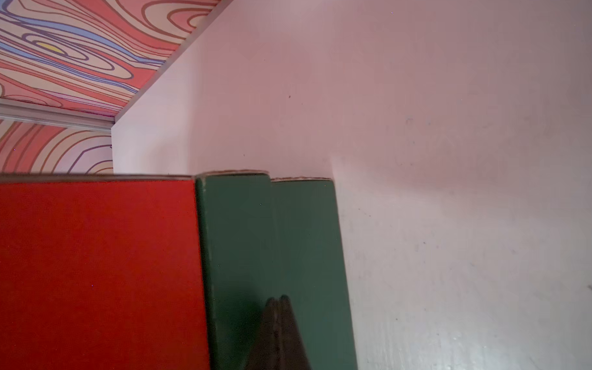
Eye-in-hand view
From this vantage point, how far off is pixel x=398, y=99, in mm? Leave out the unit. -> 146
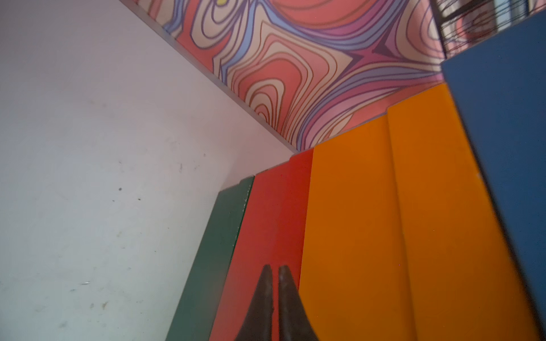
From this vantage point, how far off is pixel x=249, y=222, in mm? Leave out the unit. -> 249
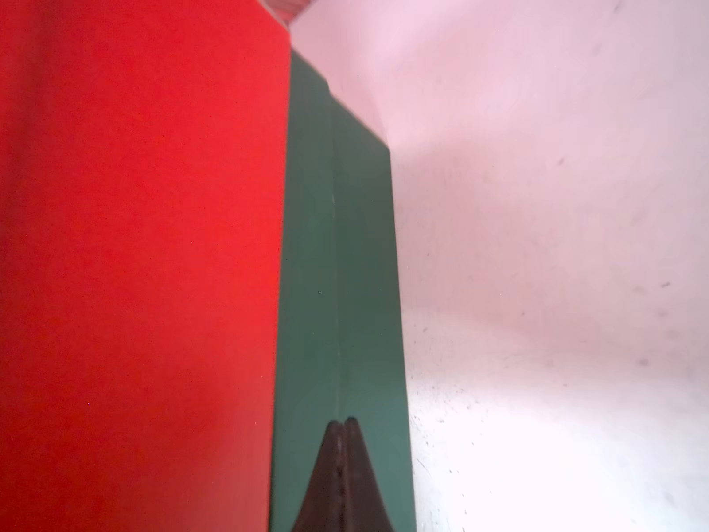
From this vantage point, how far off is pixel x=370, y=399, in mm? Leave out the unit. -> 175
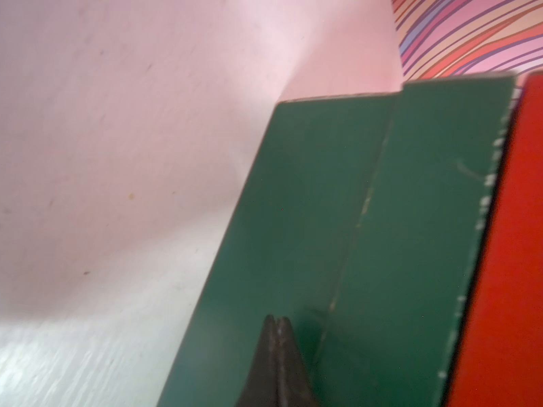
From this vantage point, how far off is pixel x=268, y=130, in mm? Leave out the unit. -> 152
